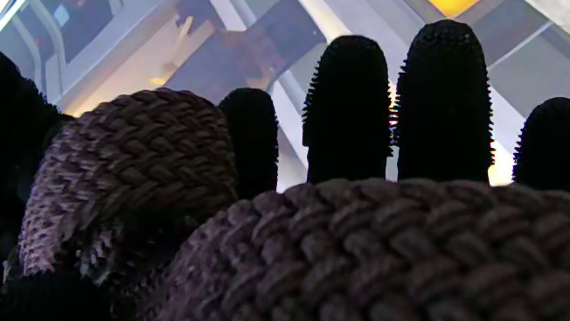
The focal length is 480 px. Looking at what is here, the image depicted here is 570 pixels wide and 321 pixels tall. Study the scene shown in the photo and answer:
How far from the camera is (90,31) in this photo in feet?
2.897

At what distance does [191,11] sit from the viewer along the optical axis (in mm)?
737

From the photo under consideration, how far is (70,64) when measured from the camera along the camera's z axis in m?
0.883

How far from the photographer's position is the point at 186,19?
0.736 meters

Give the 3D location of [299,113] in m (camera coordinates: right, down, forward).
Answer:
(0.018, -0.055, 0.556)

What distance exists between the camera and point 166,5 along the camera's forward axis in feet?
2.554

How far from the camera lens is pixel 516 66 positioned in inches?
17.14

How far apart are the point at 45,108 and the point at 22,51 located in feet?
3.003

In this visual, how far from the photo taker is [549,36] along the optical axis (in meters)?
0.429

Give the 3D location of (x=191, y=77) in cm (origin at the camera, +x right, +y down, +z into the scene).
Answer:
(-12.9, -11.8, 68.3)

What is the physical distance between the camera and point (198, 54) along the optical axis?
692 mm

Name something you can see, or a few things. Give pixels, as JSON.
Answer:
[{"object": "belt", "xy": [480, 306]}]
